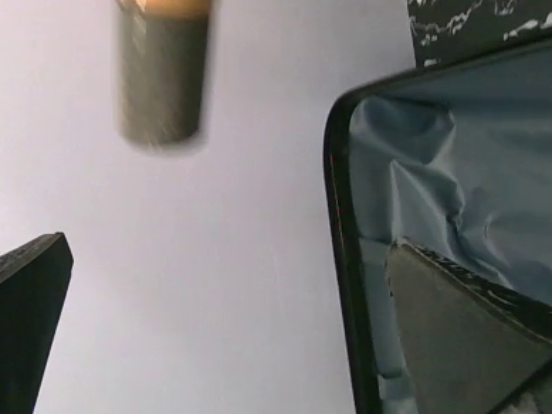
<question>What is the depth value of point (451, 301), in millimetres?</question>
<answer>112mm</answer>
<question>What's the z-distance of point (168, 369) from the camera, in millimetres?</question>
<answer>482mm</answer>
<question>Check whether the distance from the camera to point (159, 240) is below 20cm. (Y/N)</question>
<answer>N</answer>
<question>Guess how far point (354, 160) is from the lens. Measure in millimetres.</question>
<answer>487mm</answer>
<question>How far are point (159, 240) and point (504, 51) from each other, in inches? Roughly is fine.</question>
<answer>12in</answer>
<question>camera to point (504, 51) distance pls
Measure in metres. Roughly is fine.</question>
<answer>0.27m</answer>
